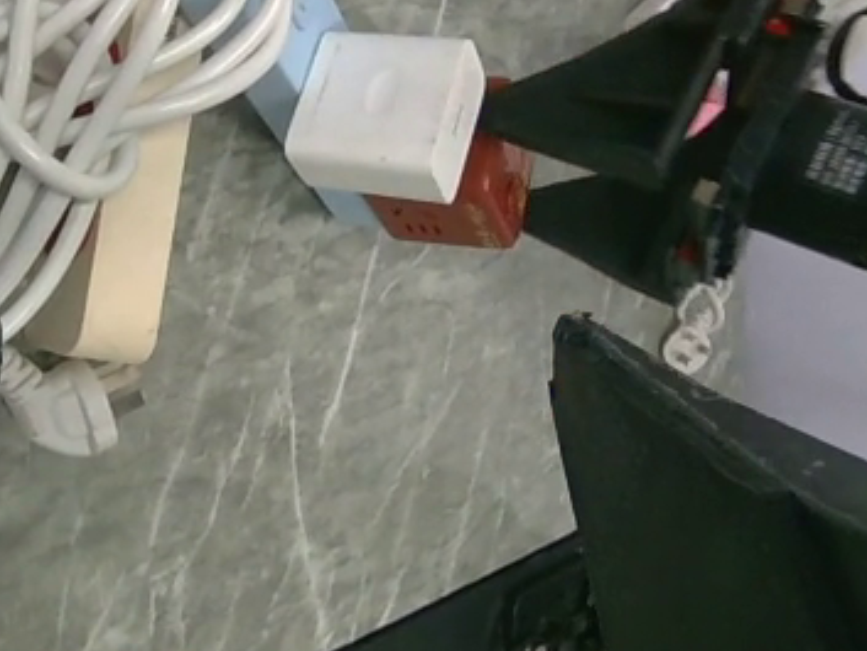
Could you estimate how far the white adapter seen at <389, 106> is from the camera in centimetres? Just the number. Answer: 33.2
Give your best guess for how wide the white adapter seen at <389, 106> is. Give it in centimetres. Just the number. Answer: 6.3
